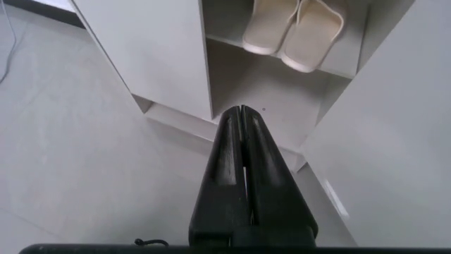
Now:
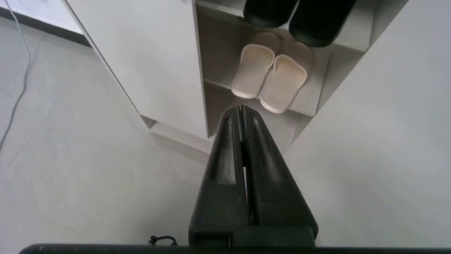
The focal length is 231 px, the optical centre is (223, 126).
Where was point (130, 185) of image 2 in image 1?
[119, 179]
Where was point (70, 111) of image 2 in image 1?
[56, 97]
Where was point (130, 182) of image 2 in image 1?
[120, 175]
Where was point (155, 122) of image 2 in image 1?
[151, 104]
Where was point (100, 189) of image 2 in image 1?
[85, 184]
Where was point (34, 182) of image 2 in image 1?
[10, 176]
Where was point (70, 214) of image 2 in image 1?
[48, 214]
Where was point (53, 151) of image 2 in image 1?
[34, 140]
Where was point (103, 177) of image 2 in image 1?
[89, 170]
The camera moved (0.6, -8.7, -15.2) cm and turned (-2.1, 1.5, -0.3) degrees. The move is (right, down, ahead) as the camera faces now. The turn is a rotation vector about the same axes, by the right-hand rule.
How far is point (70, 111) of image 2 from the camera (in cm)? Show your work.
Match in image 1: (56, 97)
Lens distortion: small
Without the rotation = (56, 97) rotated by (2.1, -1.5, 0.3) degrees = (46, 87)
Disparity in x = 46 - 70 = -24 px
Pixels from centre = 46 - 223 = -177 px
Depth = (focal length · move right - pixels from centre · move ahead) / disparity = (231 · 0.6 - (-177) · (-15.2)) / (-24) = (138.6 - 2690.4) / (-24) = -2551.8 / (-24) = 106.3 cm
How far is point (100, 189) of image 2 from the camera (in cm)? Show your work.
Match in image 1: (85, 184)
Lens distortion: small
Without the rotation = (85, 184) rotated by (2.1, -1.5, 0.3) degrees = (78, 175)
Disparity in x = 78 - 100 = -22 px
Pixels from centre = 78 - 223 = -145 px
Depth = (focal length · move right - pixels from centre · move ahead) / disparity = (231 · 0.6 - (-145) · (-15.2)) / (-22) = (138.6 - 2204) / (-22) = -2065.4 / (-22) = 93.9 cm
